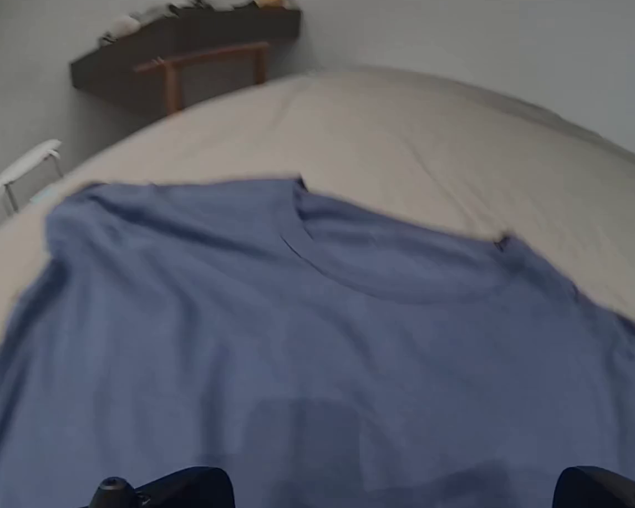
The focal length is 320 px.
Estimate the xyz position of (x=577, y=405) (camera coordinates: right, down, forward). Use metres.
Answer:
(0.142, 0.079, 0.117)

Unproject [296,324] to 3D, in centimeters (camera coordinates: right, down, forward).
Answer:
(-1.2, 3.8, 17.3)

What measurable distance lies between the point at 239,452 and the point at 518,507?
0.420ft

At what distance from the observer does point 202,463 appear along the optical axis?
113mm

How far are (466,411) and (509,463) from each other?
0.034m

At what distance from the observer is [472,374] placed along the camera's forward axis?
0.141 meters

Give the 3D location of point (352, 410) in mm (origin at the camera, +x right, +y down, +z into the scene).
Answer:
(14, 71, 131)

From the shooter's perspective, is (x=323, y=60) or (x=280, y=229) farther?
(x=323, y=60)

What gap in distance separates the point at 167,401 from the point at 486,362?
0.558ft

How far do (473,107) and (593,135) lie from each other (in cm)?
52.9

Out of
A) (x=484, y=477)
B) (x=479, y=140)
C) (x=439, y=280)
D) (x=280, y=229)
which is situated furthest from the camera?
(x=479, y=140)

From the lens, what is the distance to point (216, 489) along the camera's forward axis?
0.229 feet

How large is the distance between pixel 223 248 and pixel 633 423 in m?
0.303

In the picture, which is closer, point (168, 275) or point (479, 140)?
point (168, 275)

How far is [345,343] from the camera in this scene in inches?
6.36

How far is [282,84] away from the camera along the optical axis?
73.2cm

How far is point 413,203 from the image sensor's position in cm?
27.5

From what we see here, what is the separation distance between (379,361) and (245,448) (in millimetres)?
79

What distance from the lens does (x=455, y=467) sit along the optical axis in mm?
104

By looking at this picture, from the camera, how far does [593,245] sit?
0.783 ft

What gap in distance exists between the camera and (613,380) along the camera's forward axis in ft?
0.408

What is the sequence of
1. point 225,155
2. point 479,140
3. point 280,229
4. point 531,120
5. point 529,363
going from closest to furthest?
point 529,363 → point 280,229 → point 225,155 → point 479,140 → point 531,120

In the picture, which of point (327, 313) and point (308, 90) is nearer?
point (327, 313)
